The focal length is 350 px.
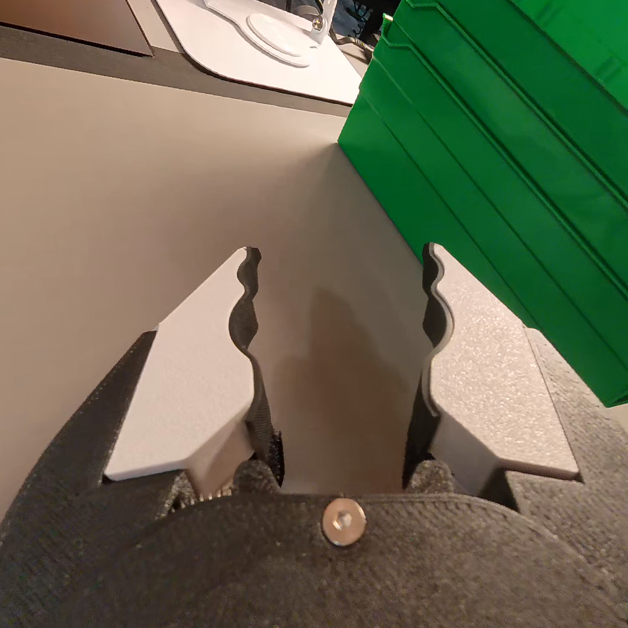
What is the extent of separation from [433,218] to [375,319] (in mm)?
93

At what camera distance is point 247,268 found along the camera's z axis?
121 millimetres

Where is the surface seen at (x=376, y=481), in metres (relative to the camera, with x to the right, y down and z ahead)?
(0.032, 0.079, 0.173)

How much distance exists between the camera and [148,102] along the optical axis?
22.9 centimetres

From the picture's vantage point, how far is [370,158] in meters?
0.280

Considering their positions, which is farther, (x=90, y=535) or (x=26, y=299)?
(x=26, y=299)

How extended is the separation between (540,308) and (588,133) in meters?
0.101

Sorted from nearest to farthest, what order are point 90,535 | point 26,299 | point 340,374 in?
point 90,535 → point 26,299 → point 340,374

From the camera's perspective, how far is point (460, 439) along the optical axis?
0.066m

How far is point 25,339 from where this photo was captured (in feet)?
0.463

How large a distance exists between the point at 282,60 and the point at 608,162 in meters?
0.304

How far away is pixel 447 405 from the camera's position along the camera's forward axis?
0.071 meters

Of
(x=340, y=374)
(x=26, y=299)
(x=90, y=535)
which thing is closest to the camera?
(x=90, y=535)

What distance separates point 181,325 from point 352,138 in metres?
0.255

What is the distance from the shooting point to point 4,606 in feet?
0.174

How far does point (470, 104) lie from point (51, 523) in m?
0.257

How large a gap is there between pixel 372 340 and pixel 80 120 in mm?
208

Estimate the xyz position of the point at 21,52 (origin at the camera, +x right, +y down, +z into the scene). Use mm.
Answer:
(-165, -151, 204)

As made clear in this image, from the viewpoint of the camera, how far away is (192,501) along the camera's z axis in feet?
0.226

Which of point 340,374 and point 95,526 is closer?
point 95,526

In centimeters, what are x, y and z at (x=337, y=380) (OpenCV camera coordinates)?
(1.5, 3.5, 19.0)

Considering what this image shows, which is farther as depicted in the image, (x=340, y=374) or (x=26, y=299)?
(x=340, y=374)

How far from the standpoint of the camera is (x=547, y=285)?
0.661ft
